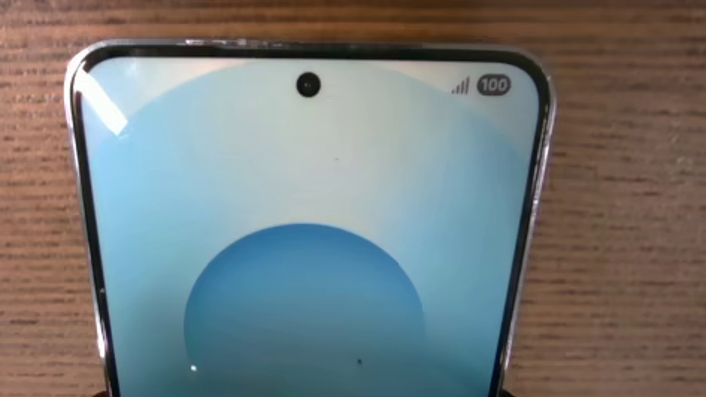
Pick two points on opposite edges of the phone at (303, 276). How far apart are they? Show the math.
True size ≈ 6.9 cm
Endpoints: (93, 276), (520, 276)
Size in the image = 520 − 93 = 427 px
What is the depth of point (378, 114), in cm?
6.8
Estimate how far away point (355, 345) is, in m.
0.080
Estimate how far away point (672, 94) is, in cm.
7.9
